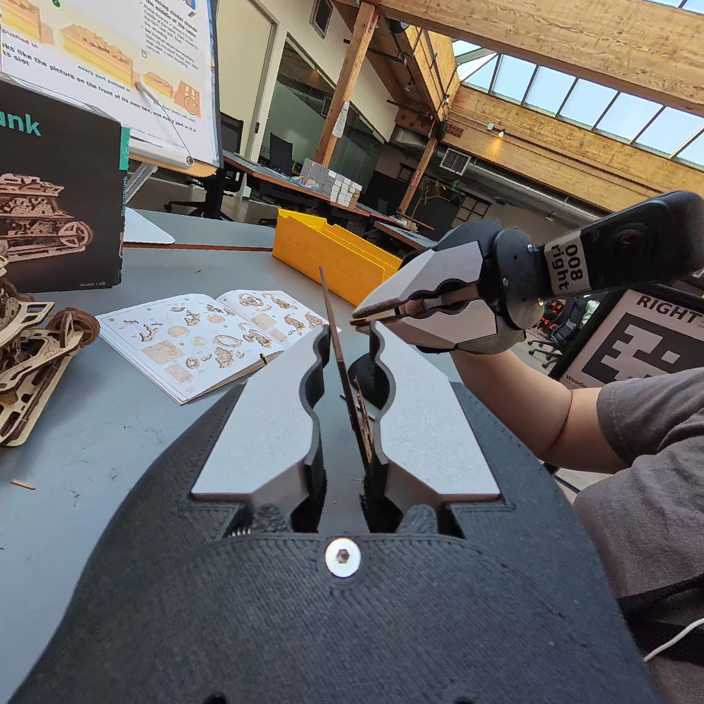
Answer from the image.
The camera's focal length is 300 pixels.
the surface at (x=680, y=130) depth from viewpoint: 4669mm.
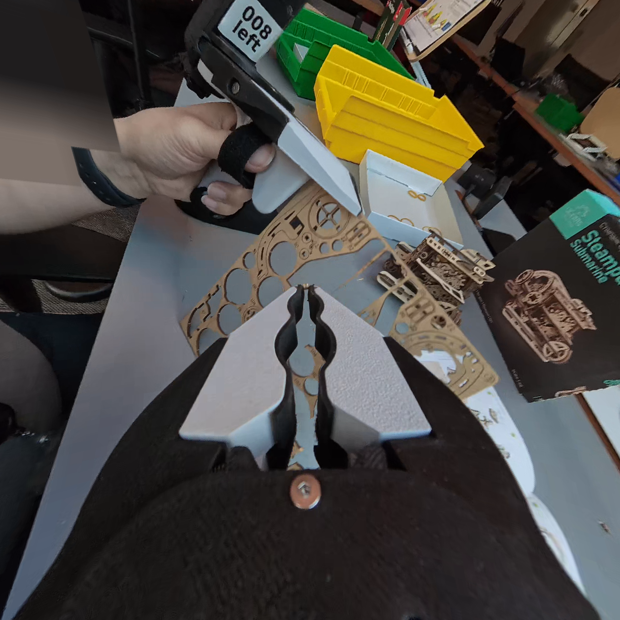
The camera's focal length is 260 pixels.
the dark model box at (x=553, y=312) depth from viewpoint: 308mm.
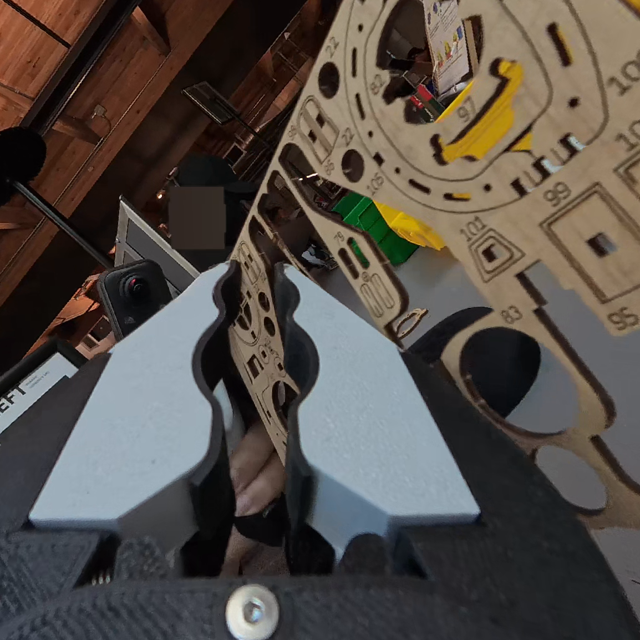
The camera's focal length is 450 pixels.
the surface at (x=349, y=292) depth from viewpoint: 902mm.
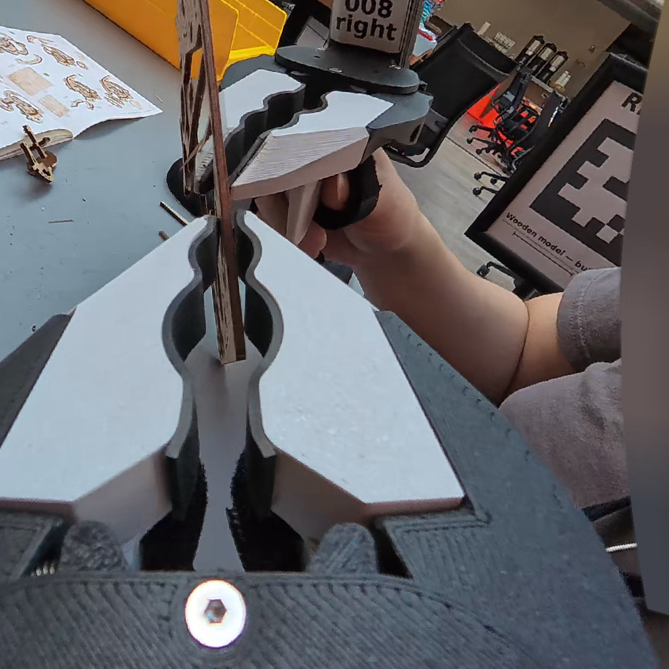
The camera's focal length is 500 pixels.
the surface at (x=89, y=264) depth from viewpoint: 284mm.
